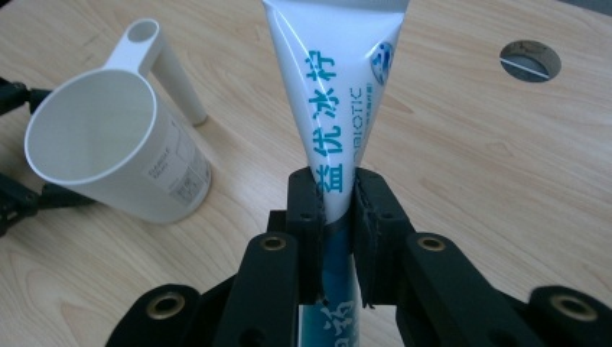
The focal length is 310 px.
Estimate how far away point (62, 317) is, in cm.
22.6
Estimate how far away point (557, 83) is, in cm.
26.7
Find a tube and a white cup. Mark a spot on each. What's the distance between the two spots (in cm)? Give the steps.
Tube: pixel (334, 35), depth ≈ 7.9 cm
White cup: pixel (111, 148), depth ≈ 22.6 cm
Offset in the image plane ≈ 14.8 cm
Depth offset = 22.6 - 7.9 = 14.7 cm
Total distance = sqrt(offset in the image plane^2 + depth offset^2) = sqrt(14.8^2 + 14.7^2) = 20.9 cm
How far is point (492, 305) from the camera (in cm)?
5.2
